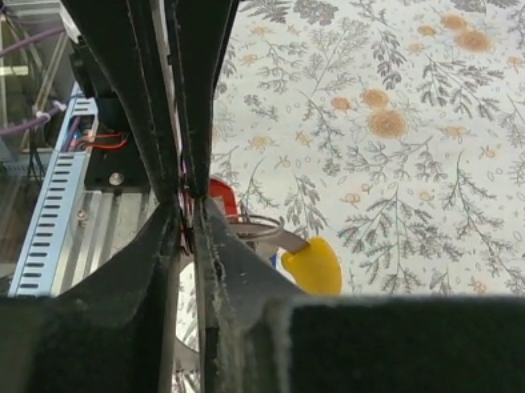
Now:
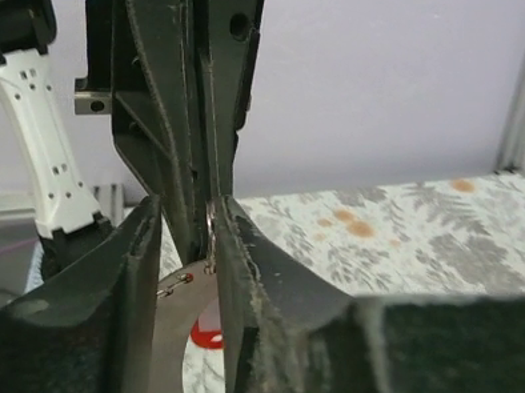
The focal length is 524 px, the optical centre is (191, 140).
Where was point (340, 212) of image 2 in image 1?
[450, 18]
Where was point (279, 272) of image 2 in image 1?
on the gripper
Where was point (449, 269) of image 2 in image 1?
out of view
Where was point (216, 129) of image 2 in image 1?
moved
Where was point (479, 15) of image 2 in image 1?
out of view
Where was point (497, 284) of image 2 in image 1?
out of view
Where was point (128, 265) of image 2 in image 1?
on the gripper
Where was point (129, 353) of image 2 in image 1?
on the gripper
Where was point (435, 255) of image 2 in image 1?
out of view
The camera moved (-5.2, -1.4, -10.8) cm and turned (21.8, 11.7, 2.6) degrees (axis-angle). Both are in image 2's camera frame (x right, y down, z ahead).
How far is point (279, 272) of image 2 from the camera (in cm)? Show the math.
Same point in image 1: it moves with the camera, so can't triangulate
Estimated depth ≈ 9.0 cm
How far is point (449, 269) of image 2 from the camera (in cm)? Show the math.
Same point in image 1: out of view, so can't triangulate
Estimated depth ≈ 71.0 cm
